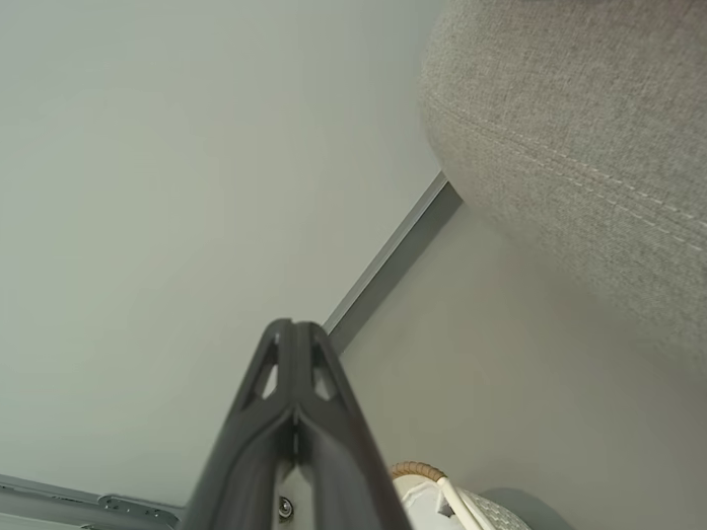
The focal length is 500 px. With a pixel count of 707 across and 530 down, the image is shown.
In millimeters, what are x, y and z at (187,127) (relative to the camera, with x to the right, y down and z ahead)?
(-195, -163, 574)

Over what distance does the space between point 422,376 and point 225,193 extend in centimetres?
36.0

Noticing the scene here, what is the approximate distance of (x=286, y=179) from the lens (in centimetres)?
64.7

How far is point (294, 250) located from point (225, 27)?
0.29m

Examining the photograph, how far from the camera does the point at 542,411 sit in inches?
21.47

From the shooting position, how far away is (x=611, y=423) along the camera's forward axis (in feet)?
1.61

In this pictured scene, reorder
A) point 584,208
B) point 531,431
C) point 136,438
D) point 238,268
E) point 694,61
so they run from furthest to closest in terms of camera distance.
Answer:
point 136,438 > point 238,268 > point 531,431 > point 584,208 > point 694,61

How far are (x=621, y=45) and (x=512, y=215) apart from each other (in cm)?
10.6

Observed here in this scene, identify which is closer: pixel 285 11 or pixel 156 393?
pixel 285 11

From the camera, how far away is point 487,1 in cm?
30.3

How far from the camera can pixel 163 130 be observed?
22.31 inches

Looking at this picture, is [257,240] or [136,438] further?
[136,438]

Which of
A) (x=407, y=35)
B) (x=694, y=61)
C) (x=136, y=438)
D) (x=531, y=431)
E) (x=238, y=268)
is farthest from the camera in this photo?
(x=136, y=438)

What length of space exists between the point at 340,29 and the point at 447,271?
35.2 cm

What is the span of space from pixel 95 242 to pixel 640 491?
24.87 inches

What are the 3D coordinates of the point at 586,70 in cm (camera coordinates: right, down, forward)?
(9.7, -8.2, 22.9)

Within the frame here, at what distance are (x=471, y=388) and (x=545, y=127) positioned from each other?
434 millimetres

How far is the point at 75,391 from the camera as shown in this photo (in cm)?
68.8

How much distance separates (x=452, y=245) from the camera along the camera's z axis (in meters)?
0.75

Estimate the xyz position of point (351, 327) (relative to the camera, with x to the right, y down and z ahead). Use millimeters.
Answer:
(-4, 109, 857)

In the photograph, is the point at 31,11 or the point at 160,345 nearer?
the point at 31,11

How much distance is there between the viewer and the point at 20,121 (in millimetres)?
504

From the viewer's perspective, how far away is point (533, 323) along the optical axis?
59.9 cm
